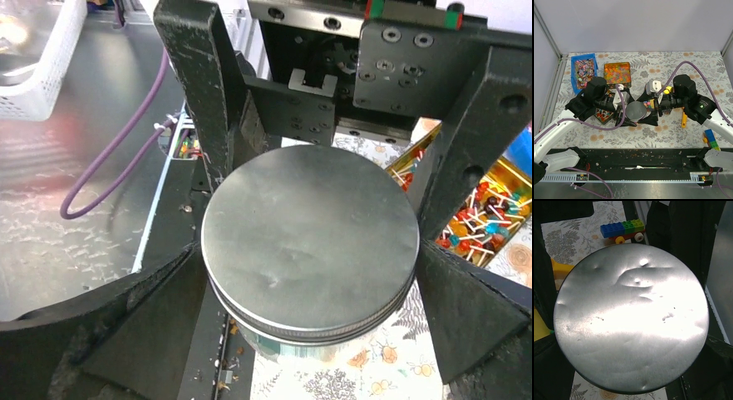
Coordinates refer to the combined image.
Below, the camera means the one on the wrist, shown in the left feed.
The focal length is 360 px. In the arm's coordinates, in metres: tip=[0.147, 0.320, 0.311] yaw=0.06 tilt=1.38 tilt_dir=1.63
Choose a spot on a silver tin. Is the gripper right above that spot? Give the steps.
Silver tin: at (310, 242)
Spot straight below the gripper: (310, 248)
Offset right in the image ≈ 0.000 m
Offset up in the image ≈ -0.006 m
Image right, in the arm's axes = (cos(yaw), sin(yaw)) = (cos(0.06), sin(0.06)) = (0.998, 0.060)
Image up, in the arm's axes = (-sin(yaw), cos(yaw)) = (-0.060, 0.998)
Move = offset right × image right + offset up × image up = 0.000 × (0.998, 0.060) + (-0.006) × (-0.060, 0.998) = (0.000, -0.006) m
New position = tip + move = (0.147, 0.320) + (0.000, -0.006) = (0.147, 0.314) m
Distance to move = √(0.000² + (-0.006)²) = 0.006 m
Lined up (within 0.02 m)? 0.006 < 0.02, so yes
